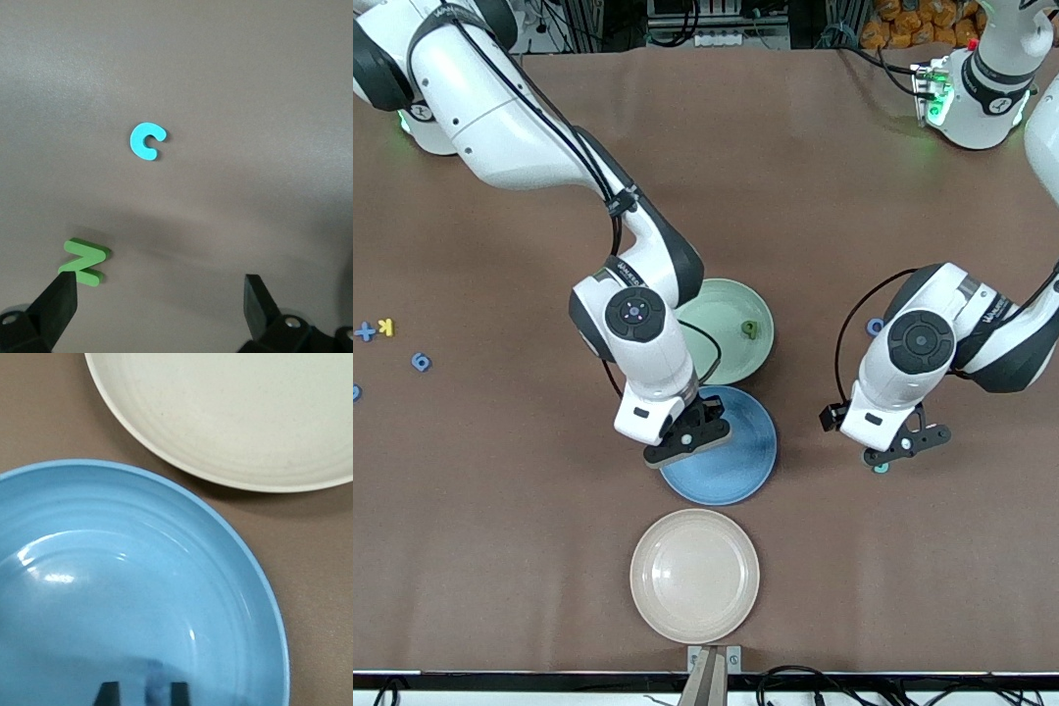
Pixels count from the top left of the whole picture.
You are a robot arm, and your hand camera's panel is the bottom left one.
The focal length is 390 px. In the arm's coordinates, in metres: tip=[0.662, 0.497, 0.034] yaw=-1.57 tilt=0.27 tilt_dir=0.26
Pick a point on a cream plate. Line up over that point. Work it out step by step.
Cream plate: pixel (277, 409)
Where the gripper would land: (151, 689)
Error right in the image ~ 0.068 m
Error up in the image ~ 0.146 m
Image right, in the arm's axes = (cos(yaw), sin(yaw)) = (cos(-1.57), sin(-1.57)) = (0.001, -1.000)
Image up, in the arm's axes = (-sin(yaw), cos(yaw)) = (1.000, 0.001)
Move = error right * image right + error up * image up = 0.068 * (0.001, -1.000) + 0.146 * (1.000, 0.001) = (0.146, -0.068) m
New position = tip + move = (0.662, 0.497) + (0.146, -0.068) = (0.808, 0.429) m
Length of the move = sqrt(0.146**2 + (-0.068)**2) = 0.161 m
Lined up to begin with (within 0.02 m)? 0.161 >= 0.02, so no
